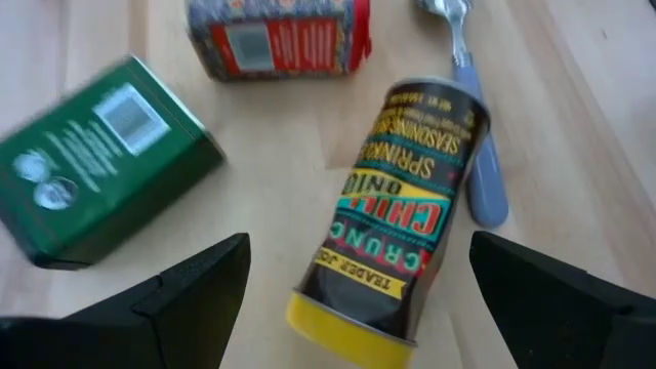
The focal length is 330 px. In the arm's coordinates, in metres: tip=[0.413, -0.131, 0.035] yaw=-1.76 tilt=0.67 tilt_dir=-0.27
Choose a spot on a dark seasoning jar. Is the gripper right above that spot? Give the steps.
Dark seasoning jar: pixel (404, 231)
Where the gripper would land: (359, 247)
Error right in the picture ≈ 0.016 m
Error up in the picture ≈ 0.005 m
Picture right, in the arm's axes = (cos(yaw), sin(yaw)) = (cos(-1.76), sin(-1.76)) = (-0.188, -0.982)
Picture up, in the arm's axes = (-sin(yaw), cos(yaw)) = (0.982, -0.188)
Move = error right * picture right + error up * picture up = 0.016 * (-0.188, -0.982) + 0.005 * (0.982, -0.188) = (0.002, -0.017) m
New position = tip + move = (0.413, -0.131) + (0.002, -0.017) = (0.415, -0.148) m
Length of the move = sqrt(0.002^2 + (-0.017)^2) = 0.017 m
Lined up (within 0.02 m)? 0.017 < 0.02, so yes
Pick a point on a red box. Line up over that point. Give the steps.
Red box: pixel (277, 37)
Where the gripper would land: (359, 247)
Error right in the picture ≈ -0.035 m
Error up in the picture ≈ 0.102 m
Picture right, in the arm's axes = (cos(yaw), sin(yaw)) = (cos(-1.76), sin(-1.76)) = (-0.188, -0.982)
Picture up, in the arm's axes = (-sin(yaw), cos(yaw)) = (0.982, -0.188)
Move = error right * picture right + error up * picture up = -0.035 * (-0.188, -0.982) + 0.102 * (0.982, -0.188) = (0.107, 0.015) m
New position = tip + move = (0.413, -0.131) + (0.107, 0.015) = (0.520, -0.116) m
Length of the move = sqrt(0.107^2 + 0.015^2) = 0.108 m
Already lined up (within 0.02 m)? 0.108 >= 0.02, so no
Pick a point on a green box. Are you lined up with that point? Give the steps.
Green box: pixel (97, 163)
Where the gripper would land: (359, 247)
Error right in the picture ≈ -0.108 m
Error up in the picture ≈ 0.037 m
Picture right, in the arm's axes = (cos(yaw), sin(yaw)) = (cos(-1.76), sin(-1.76)) = (-0.188, -0.982)
Picture up, in the arm's axes = (-sin(yaw), cos(yaw)) = (0.982, -0.188)
Move = error right * picture right + error up * picture up = -0.108 * (-0.188, -0.982) + 0.037 * (0.982, -0.188) = (0.057, 0.099) m
New position = tip + move = (0.413, -0.131) + (0.057, 0.099) = (0.470, -0.032) m
Length of the move = sqrt(0.057^2 + 0.099^2) = 0.114 m
Lined up (within 0.02 m)? 0.114 >= 0.02, so no
